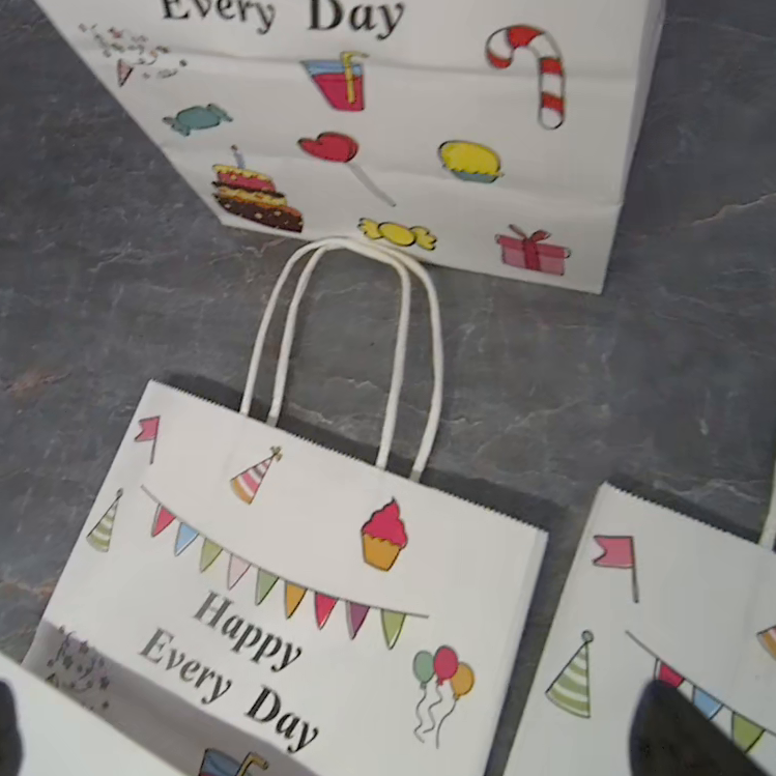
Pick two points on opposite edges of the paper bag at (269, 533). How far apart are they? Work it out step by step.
Real size ~ 20.8 cm
Edges: (114, 462), (517, 646)
Size in pixels = sqrt((517 - 114)**2 + (646 - 462)**2) = 443 px
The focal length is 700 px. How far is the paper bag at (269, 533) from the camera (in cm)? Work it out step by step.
Depth = focal length * real size / size in pixels = 700 * 20.8 / 443 = 32.9 cm
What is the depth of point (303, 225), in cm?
36.8
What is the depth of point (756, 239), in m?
0.312
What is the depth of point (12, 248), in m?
0.448
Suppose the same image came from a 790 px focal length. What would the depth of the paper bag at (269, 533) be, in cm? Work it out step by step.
Depth = focal length * real size / size in pixels = 790 * 20.8 / 443 = 37.1 cm
